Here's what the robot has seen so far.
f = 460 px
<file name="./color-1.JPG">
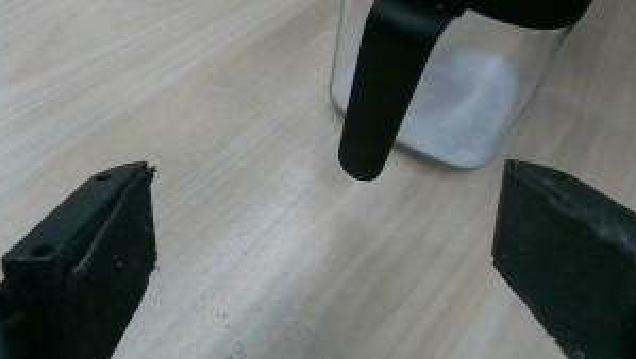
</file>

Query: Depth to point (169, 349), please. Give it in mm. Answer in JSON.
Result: {"result_mm": 132}
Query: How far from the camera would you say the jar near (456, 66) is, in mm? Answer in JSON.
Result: {"result_mm": 145}
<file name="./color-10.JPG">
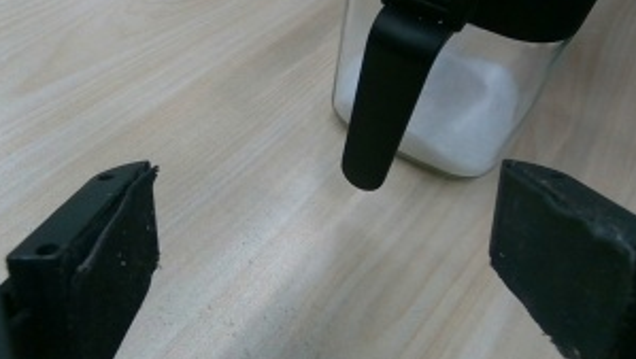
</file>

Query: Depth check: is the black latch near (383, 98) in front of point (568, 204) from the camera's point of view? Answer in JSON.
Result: {"result": false}
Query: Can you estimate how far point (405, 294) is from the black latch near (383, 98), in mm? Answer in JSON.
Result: {"result_mm": 65}
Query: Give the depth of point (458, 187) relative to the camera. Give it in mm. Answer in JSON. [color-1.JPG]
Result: {"result_mm": 178}
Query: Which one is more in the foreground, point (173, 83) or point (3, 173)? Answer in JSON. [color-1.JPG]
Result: {"result": "point (3, 173)"}
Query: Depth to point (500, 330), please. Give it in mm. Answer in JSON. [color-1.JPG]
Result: {"result_mm": 146}
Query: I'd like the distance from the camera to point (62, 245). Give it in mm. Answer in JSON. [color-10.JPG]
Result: {"result_mm": 64}
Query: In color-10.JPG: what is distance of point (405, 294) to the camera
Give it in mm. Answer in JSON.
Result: {"result_mm": 154}
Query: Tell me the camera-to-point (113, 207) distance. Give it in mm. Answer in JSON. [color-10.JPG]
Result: {"result_mm": 78}
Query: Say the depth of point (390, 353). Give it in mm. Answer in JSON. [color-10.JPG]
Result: {"result_mm": 142}
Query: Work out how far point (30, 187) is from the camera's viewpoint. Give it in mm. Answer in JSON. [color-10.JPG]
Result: {"result_mm": 164}
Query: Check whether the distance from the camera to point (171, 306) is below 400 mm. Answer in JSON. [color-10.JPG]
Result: {"result": true}
